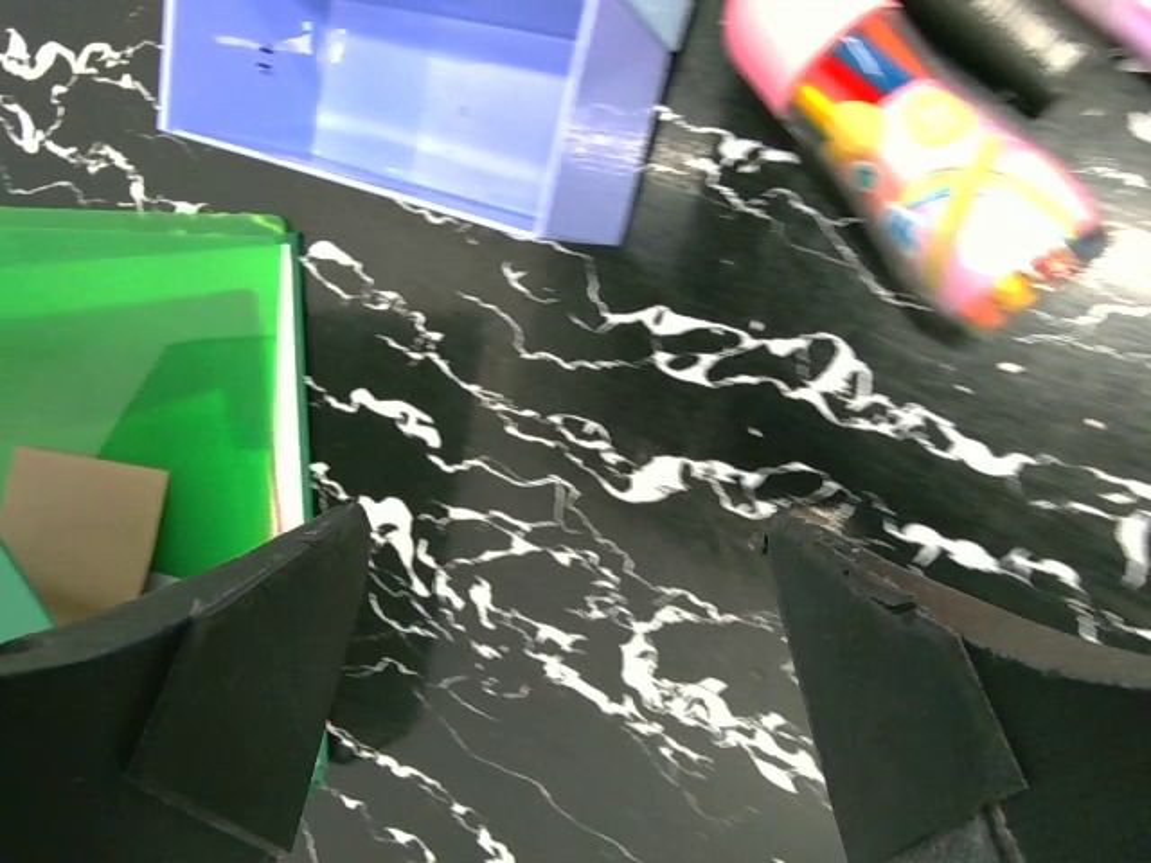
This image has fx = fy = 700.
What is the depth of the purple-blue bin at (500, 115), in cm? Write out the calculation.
True size ≈ 18.3 cm
Opposite edges: (160, 97), (652, 124)
Size in pixels = sqrt((652 - 160)^2 + (124 - 97)^2) = 493 px
Depth = focal length * true size / size in pixels = 700 * 18.3 / 493 = 26.0 cm
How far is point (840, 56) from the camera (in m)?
0.201
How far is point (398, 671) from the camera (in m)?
0.349
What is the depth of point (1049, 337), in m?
0.221
